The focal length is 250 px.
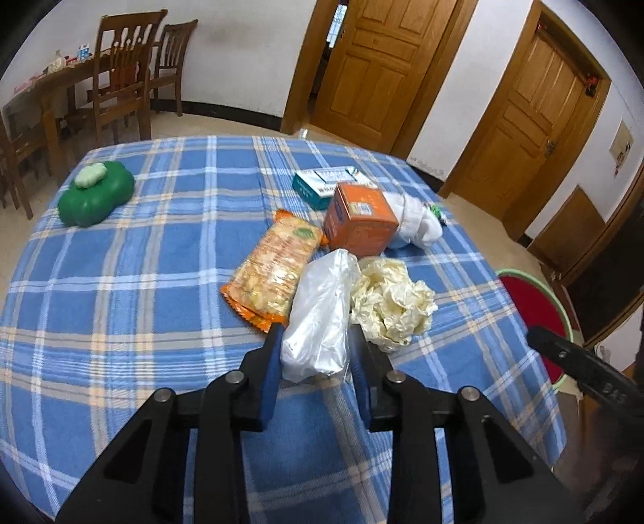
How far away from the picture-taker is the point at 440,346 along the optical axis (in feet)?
0.586

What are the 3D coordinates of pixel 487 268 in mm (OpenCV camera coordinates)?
(223, 3, 273)

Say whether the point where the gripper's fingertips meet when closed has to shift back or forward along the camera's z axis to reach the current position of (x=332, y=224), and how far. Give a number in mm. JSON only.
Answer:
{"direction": "forward", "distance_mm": 75}

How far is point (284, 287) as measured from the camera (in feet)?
0.516

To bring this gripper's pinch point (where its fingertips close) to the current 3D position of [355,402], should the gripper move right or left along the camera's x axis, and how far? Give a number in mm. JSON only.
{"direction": "right", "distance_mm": 23}

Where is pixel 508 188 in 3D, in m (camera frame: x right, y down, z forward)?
(1.744, -0.718, 1.699)

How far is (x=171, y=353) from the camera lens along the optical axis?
4.94 inches

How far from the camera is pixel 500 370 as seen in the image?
0.174 meters

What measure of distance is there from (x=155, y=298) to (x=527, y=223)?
2.509 m

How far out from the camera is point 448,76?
110.0 centimetres

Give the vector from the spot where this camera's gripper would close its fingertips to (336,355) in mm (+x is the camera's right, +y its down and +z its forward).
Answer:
(8, 6, -23)

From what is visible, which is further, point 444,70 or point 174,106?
point 174,106

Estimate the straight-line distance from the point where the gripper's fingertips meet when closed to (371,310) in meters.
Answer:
0.035

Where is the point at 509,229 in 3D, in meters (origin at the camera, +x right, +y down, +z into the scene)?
(1.818, -0.354, 1.832)

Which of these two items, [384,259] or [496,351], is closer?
[384,259]

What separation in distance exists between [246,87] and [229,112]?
267 millimetres

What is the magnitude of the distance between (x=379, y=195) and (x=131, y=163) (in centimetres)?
30.4

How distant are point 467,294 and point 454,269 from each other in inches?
1.28

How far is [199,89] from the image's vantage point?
1515mm

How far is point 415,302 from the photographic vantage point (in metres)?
0.139

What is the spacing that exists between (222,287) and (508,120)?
7.466ft

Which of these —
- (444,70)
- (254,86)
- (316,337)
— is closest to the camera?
(316,337)

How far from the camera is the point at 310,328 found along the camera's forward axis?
0.110m

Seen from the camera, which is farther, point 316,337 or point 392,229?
point 392,229

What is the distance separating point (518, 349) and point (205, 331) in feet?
0.993

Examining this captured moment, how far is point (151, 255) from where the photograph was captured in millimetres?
163

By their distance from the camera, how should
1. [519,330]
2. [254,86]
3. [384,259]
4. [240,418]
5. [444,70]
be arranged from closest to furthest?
1. [240,418]
2. [384,259]
3. [519,330]
4. [444,70]
5. [254,86]
